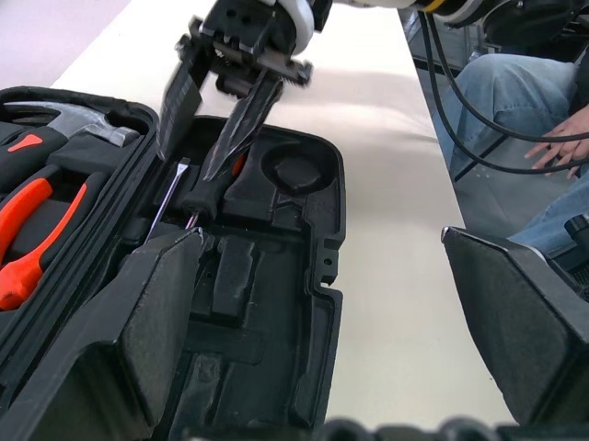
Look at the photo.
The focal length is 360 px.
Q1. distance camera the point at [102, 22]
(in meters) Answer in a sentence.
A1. The point at [102, 22] has a depth from the camera of 0.44 meters.

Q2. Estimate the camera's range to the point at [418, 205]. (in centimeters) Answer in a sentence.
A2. From the lens, the point at [418, 205] is about 30 centimeters away.

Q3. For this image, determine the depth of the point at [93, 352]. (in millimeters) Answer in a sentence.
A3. Along the camera's viewing axis, the point at [93, 352] is 56 millimeters out.

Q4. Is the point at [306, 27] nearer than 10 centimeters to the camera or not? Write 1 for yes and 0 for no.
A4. 0

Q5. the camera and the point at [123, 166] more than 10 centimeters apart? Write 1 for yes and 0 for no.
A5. 1

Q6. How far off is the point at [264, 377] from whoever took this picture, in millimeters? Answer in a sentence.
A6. From the viewpoint of this photo, the point at [264, 377] is 187 millimeters away.

